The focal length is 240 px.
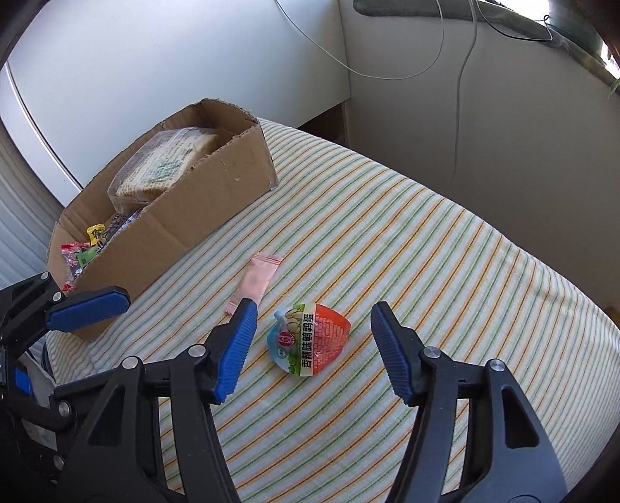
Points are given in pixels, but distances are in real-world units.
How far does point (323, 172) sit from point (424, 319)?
0.14 meters

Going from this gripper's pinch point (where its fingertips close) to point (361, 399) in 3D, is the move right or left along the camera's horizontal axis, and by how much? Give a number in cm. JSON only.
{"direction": "right", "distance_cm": 2.6}

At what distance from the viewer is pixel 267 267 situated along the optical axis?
0.15 meters

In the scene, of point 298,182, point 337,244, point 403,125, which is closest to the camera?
point 337,244

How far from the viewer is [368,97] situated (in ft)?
1.65

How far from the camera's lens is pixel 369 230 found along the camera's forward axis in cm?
16.2

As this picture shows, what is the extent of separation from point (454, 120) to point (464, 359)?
0.46m

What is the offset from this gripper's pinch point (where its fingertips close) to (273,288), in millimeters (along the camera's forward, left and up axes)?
(22, 25, 8)

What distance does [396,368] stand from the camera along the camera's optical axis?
0.08 meters

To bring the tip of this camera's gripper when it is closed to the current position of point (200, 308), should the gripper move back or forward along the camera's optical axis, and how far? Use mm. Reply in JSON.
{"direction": "forward", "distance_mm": 22}

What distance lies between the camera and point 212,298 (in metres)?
0.15

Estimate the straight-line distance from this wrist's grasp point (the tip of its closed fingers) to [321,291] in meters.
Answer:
0.02

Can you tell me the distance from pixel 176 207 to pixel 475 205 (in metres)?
0.58

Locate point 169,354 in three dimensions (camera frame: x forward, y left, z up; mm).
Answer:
(134, 100, -78)

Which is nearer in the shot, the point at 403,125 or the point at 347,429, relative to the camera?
the point at 347,429

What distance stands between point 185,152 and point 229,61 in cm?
26.1

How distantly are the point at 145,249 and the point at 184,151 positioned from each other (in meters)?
0.09

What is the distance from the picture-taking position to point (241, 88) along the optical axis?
1.145 ft

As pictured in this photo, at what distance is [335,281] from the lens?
0.480 feet

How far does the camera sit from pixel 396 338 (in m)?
0.08

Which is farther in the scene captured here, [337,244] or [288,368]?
[337,244]

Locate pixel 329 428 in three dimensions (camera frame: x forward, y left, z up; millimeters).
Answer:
(100, -10, -99)

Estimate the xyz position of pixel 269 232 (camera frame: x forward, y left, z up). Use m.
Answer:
(0.176, 0.031, 0.009)

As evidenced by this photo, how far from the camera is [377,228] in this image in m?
0.16

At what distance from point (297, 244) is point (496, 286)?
14.3 cm

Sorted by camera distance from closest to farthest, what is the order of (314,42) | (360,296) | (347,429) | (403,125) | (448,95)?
(347,429) < (360,296) < (448,95) < (314,42) < (403,125)

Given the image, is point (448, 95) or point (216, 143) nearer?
point (216, 143)
